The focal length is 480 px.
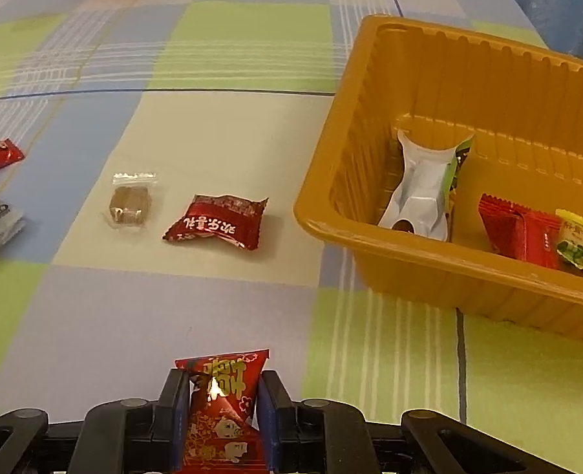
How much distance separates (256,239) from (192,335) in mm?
58

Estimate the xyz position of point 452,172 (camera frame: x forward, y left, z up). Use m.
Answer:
(0.256, -0.089, 0.036)

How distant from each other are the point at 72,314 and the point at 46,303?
0.059ft

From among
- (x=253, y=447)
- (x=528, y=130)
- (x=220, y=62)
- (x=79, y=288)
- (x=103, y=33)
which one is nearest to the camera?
(x=253, y=447)

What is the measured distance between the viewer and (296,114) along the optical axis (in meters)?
0.330

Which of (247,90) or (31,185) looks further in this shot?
(247,90)

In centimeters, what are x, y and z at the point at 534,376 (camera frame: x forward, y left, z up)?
(20.3, -11.7, -6.3)

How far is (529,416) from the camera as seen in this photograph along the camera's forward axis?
19.0 centimetres

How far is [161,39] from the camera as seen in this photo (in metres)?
0.414

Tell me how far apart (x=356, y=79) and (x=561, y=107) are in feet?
0.530

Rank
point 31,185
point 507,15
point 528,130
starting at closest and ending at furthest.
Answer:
point 31,185 < point 528,130 < point 507,15

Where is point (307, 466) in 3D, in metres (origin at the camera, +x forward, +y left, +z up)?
(0.092, -0.004, -0.047)

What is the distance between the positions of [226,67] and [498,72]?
20.9 cm

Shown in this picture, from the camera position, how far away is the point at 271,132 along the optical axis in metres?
0.318

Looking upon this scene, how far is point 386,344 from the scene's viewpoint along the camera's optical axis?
8.49 inches

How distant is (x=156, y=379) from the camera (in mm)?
202

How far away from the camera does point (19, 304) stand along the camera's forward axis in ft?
0.741

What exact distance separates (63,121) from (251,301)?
220mm

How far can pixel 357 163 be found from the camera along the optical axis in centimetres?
22.8

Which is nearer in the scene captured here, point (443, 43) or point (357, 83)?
point (357, 83)

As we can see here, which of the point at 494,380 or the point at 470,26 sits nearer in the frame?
the point at 494,380

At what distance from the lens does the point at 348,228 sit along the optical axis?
174mm
